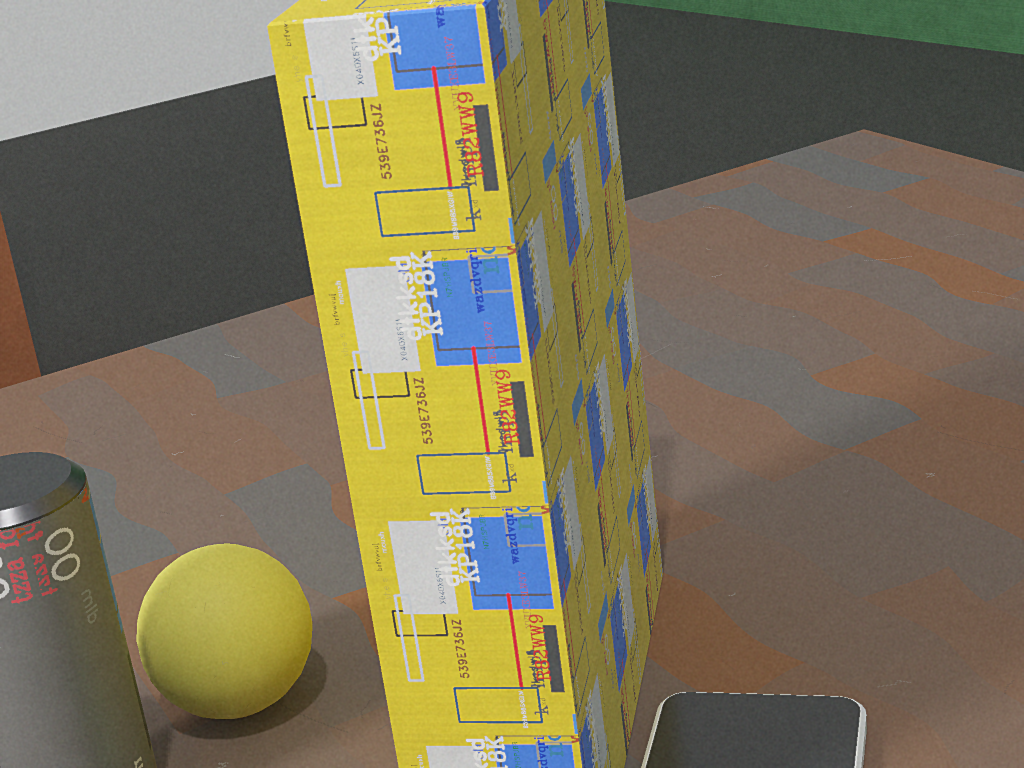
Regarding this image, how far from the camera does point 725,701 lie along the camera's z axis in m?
0.65

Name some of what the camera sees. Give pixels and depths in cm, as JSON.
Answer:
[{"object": "ball", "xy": [224, 631], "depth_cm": 65.3}]

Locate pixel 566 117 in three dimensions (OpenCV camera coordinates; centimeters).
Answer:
(1.7, -8.5, 56.7)

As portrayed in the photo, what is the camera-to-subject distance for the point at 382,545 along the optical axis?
1.735 ft

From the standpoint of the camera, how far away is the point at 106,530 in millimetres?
854

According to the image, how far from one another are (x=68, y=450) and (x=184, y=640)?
0.32 metres

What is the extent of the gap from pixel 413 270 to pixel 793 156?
819mm

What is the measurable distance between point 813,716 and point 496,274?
234 mm

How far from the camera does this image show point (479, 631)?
1.757 ft

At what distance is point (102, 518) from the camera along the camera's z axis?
34.11 inches

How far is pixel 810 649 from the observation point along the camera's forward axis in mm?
685

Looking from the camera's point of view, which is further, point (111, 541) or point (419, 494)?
point (111, 541)

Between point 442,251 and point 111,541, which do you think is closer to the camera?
point 442,251

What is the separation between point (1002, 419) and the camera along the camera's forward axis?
0.84 m

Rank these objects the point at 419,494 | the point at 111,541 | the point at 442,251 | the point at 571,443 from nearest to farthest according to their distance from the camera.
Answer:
1. the point at 442,251
2. the point at 419,494
3. the point at 571,443
4. the point at 111,541

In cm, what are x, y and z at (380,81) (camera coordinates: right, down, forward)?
(-3.5, -8.0, 47.0)

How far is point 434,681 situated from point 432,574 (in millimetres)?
38

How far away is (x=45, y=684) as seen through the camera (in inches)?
23.40
